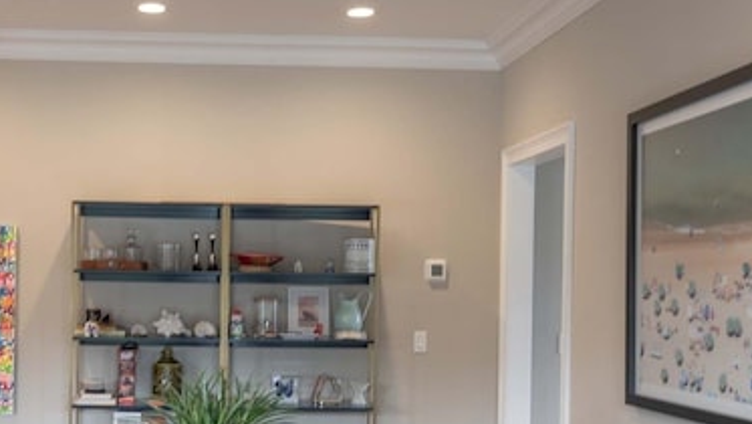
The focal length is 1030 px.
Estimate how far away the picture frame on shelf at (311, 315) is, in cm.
557.4
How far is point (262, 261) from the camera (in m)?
5.371
